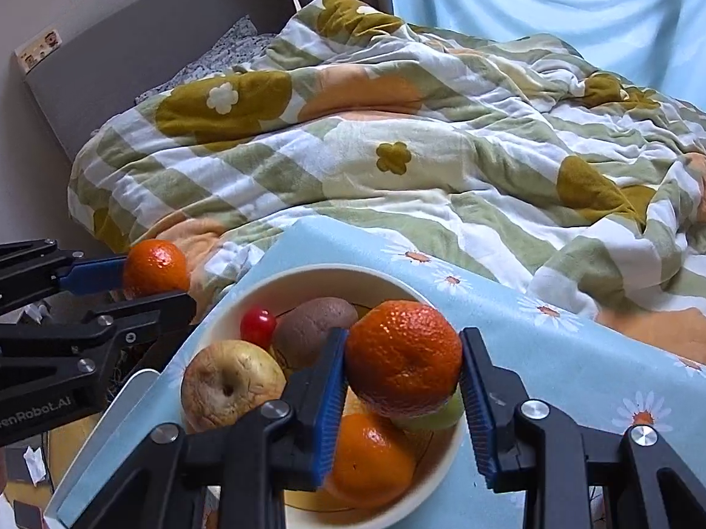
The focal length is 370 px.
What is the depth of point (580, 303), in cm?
41.0
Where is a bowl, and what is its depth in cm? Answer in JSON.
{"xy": [316, 517], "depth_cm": 18.4}
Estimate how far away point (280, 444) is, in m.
0.071
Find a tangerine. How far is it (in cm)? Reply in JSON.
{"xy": [401, 350], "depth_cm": 10.0}
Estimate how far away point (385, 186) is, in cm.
66.1
